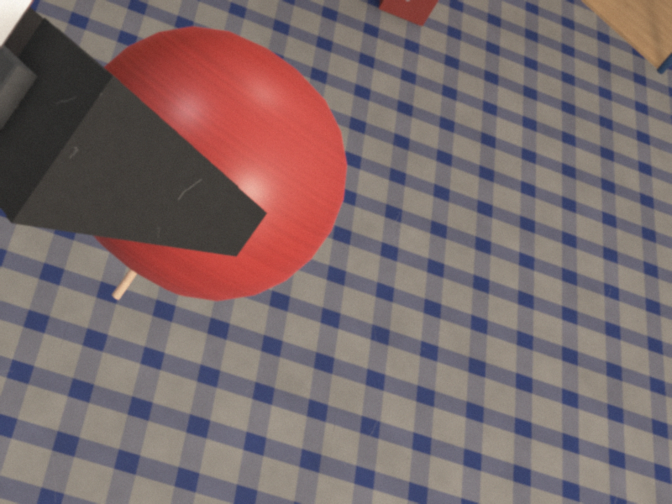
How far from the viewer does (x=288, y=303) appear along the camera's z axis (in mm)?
1383

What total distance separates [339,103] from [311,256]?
1.241 metres

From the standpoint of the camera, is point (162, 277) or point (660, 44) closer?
point (162, 277)

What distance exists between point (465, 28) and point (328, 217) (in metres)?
1.461

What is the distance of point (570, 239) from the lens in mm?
1613

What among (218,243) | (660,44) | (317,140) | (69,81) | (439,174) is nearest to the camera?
(69,81)

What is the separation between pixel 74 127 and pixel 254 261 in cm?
9.9

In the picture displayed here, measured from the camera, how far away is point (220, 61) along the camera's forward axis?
337 mm

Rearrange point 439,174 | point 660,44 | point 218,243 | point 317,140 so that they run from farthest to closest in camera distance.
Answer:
point 660,44 → point 439,174 → point 317,140 → point 218,243

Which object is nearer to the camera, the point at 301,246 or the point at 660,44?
the point at 301,246

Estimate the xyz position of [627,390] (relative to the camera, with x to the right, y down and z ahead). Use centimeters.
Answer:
(34.2, 16.2, 150.4)

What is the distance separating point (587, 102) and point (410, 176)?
359mm

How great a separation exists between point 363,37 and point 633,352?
53.2 centimetres

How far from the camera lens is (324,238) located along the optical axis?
1.193 feet

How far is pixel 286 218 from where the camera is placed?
339 mm

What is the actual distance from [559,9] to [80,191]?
5.578 ft

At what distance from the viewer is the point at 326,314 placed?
1394mm

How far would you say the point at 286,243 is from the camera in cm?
34.4

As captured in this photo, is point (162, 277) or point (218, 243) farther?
point (162, 277)

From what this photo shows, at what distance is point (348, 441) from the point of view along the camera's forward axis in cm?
131.2

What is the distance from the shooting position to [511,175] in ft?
5.374

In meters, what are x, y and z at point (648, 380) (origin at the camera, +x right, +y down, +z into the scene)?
(0.370, 0.153, 1.525)

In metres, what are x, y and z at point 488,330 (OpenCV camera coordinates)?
(0.175, 0.090, 1.473)
